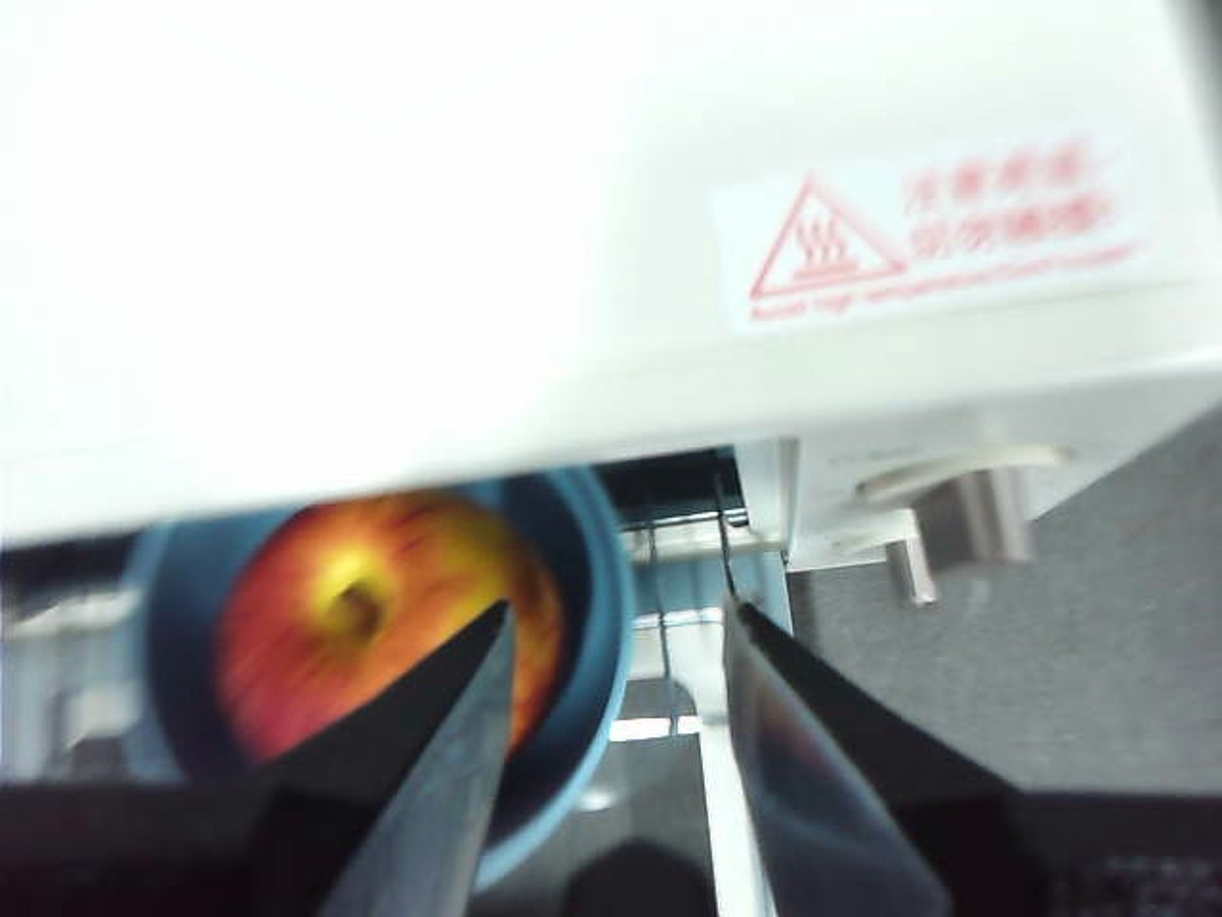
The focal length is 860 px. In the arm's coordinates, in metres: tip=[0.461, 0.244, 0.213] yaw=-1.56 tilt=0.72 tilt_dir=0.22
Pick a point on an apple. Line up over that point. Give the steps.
Apple: pixel (365, 612)
Spot straight below the gripper: (704, 689)
Offset right in the picture: about -0.063 m
Offset up in the picture: about 0.008 m
Picture right, in the arm's axes = (cos(yaw), sin(yaw)) = (cos(-1.56), sin(-1.56)) = (0.011, -1.000)
Picture up, in the arm's axes = (-sin(yaw), cos(yaw)) = (1.000, 0.011)
Move = offset right * picture right + offset up * picture up = -0.063 * (0.011, -1.000) + 0.008 * (1.000, 0.011) = (0.007, 0.063) m
Goal = tip + move = (0.461, 0.244) + (0.007, 0.063) = (0.468, 0.307) m
Length of the move = sqrt(0.007^2 + 0.063^2) = 0.063 m
Lined up before the move (within 0.02 m)? 0.063 >= 0.02, so no
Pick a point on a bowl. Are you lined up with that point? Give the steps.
Bowl: pixel (594, 595)
Spot straight below the gripper: (704, 689)
Offset right in the picture: about -0.019 m
Offset up in the picture: about 0.016 m
Picture right, in the arm's axes = (cos(yaw), sin(yaw)) = (cos(-1.56), sin(-1.56)) = (0.011, -1.000)
Picture up, in the arm's axes = (-sin(yaw), cos(yaw)) = (1.000, 0.011)
Move = offset right * picture right + offset up * picture up = -0.019 * (0.011, -1.000) + 0.016 * (1.000, 0.011) = (0.016, 0.019) m
Goal = tip + move = (0.461, 0.244) + (0.016, 0.019) = (0.477, 0.263) m
Length of the move = sqrt(0.016^2 + 0.019^2) = 0.025 m
Lined up (within 0.02 m)? 0.025 >= 0.02, so no
